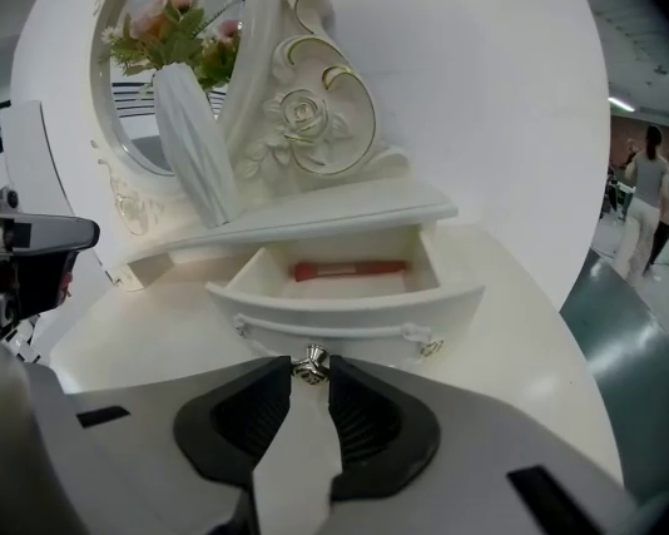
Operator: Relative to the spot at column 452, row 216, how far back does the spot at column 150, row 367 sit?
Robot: About 0.026 m.
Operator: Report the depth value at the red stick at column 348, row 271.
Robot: About 0.198 m.
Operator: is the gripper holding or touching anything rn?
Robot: Looks like a silver drawer knob between the fingertips
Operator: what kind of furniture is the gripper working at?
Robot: It's at a white, ornate vanity-style table with a mirror and a small drawer.
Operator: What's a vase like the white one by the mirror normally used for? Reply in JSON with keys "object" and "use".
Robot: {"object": "vase", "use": "holding and displaying flowers"}
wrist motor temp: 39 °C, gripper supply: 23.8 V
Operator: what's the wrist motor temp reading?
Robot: 39 °C
